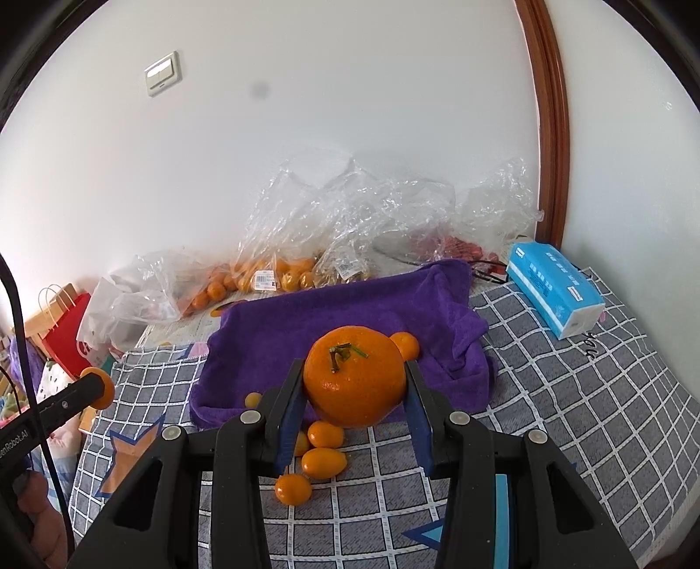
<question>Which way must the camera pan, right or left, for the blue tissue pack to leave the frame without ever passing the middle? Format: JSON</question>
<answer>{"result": "left"}</answer>
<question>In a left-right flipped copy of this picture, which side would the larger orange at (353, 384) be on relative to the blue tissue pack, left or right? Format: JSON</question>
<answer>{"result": "right"}</answer>
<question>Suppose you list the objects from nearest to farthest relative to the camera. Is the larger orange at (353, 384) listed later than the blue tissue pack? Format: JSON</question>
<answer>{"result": "no"}</answer>
